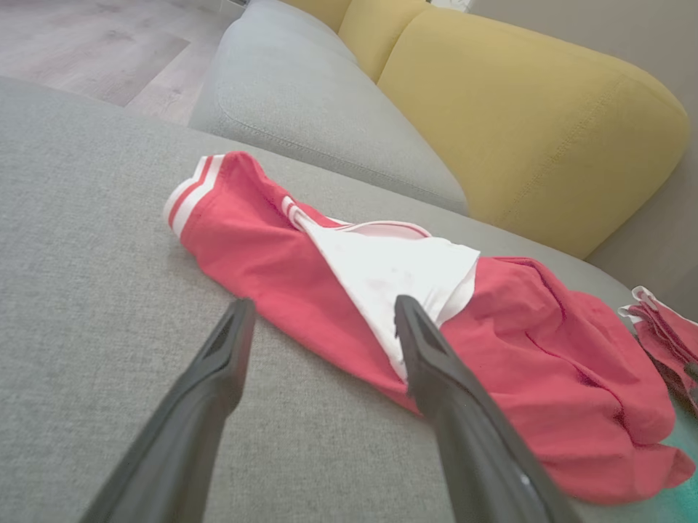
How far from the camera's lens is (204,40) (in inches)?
86.41

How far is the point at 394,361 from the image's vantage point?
0.657 feet

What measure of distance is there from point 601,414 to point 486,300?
0.370ft

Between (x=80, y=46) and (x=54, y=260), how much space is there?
175.2 centimetres

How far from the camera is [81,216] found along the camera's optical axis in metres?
0.205

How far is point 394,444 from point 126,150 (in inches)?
11.76

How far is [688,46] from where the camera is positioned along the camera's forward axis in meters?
0.734

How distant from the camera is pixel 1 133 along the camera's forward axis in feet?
0.769

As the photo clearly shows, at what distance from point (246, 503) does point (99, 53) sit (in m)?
1.858

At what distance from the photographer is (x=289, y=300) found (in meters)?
0.207

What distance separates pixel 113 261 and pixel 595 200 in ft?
2.794

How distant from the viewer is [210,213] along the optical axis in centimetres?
19.8

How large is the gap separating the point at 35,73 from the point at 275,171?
4.186ft

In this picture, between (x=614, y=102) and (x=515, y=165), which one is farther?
(x=515, y=165)

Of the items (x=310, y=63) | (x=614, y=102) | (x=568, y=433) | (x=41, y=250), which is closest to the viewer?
(x=41, y=250)

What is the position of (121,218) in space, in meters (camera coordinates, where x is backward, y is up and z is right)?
(-0.217, 0.028, -0.146)

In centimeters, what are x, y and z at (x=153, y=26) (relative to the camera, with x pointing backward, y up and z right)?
(-198.6, 137.0, -112.8)

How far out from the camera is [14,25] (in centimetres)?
126.0

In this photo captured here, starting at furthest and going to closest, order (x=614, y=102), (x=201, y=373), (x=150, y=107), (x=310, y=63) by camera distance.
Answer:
(x=150, y=107), (x=310, y=63), (x=614, y=102), (x=201, y=373)

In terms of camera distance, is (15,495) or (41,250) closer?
(15,495)

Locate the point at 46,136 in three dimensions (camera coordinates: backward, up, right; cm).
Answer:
(-25.4, 9.7, -23.2)

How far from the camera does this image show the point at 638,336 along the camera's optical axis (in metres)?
0.412

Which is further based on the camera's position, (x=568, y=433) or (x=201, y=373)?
(x=568, y=433)
